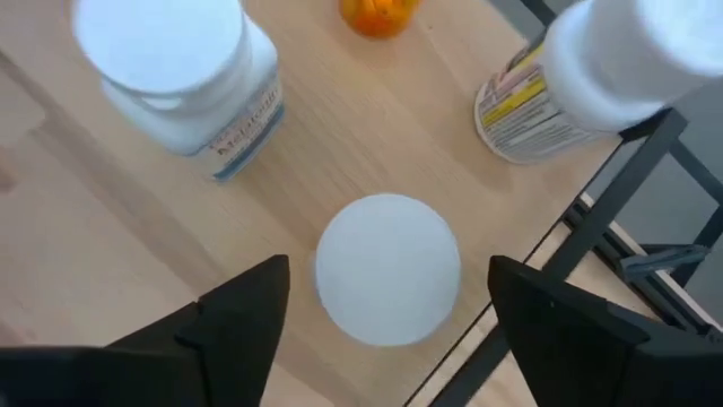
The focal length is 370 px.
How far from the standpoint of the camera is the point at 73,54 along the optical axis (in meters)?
0.165

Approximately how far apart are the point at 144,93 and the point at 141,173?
0.294 feet

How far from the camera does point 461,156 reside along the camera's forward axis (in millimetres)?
188

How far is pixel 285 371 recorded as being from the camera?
11.90 inches

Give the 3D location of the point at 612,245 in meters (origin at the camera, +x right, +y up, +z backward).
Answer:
(0.239, -0.037, -0.343)

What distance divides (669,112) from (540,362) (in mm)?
159

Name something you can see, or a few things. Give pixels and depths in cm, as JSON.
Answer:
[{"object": "yellow-labelled bottle", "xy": [571, 85], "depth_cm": 12.8}, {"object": "white cap", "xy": [388, 243], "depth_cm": 10.8}, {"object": "white bottle", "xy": [181, 68], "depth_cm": 8.9}]

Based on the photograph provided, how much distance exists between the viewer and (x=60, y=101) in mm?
162

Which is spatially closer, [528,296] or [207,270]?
[528,296]

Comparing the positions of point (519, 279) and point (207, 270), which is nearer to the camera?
point (519, 279)

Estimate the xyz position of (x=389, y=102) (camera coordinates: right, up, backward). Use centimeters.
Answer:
(1.5, 5.3, -18.5)

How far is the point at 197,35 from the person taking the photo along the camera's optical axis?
0.090m

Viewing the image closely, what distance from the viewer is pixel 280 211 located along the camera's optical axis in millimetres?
171

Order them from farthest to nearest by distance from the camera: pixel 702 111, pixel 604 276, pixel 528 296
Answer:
pixel 702 111, pixel 604 276, pixel 528 296

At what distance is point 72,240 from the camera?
0.287 meters

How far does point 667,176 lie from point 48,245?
1597 mm

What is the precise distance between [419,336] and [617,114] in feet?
0.336

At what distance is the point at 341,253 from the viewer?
107 mm
